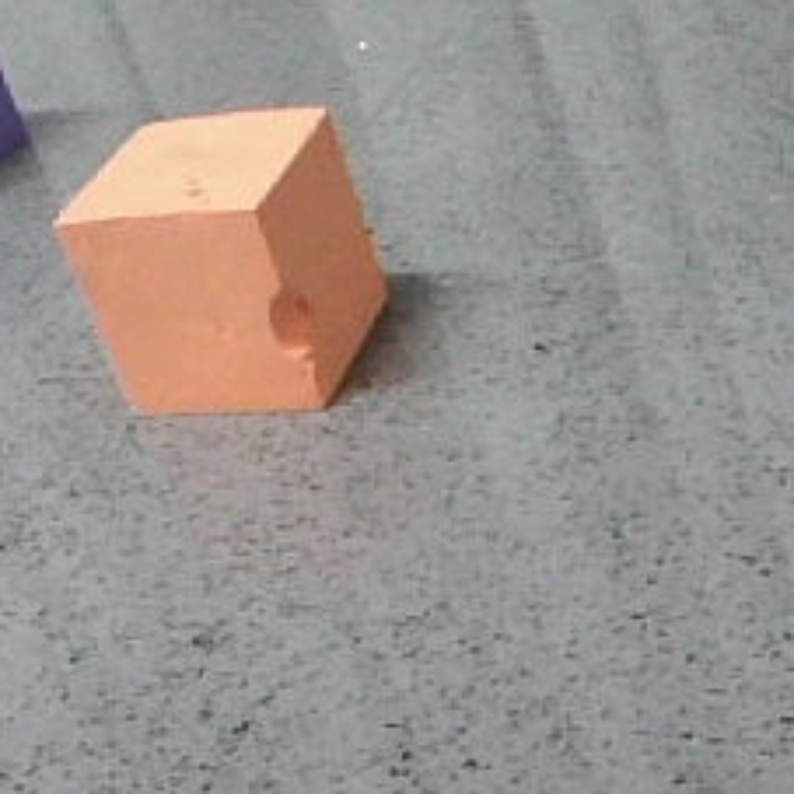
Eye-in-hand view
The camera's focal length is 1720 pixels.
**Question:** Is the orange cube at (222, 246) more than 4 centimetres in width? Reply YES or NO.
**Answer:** YES.

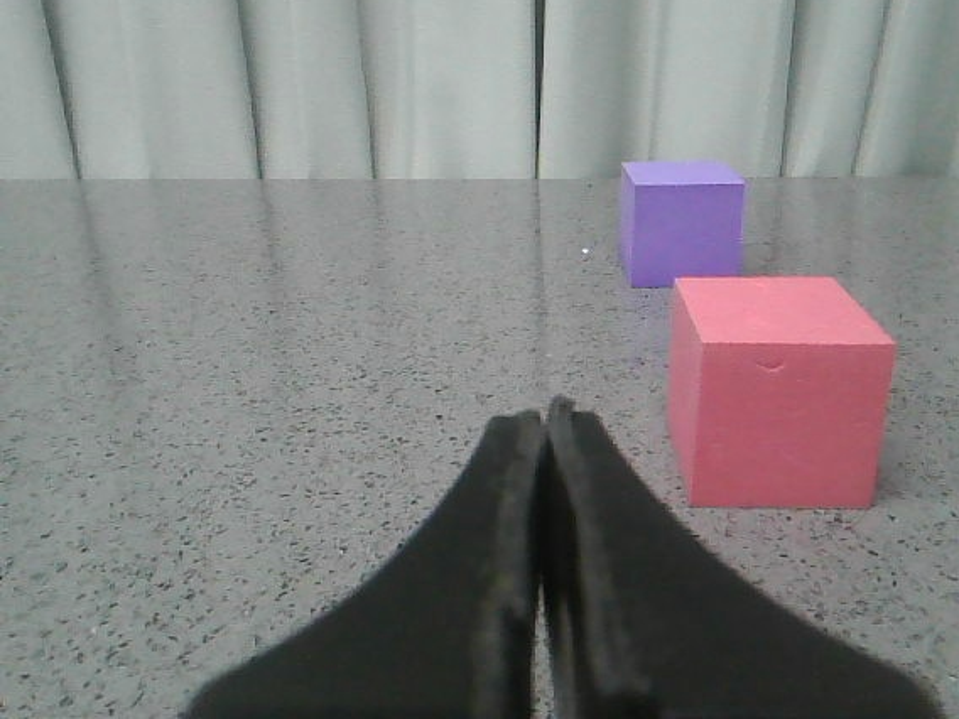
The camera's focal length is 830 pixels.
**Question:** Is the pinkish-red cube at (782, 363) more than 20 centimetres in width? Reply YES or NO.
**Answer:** NO.

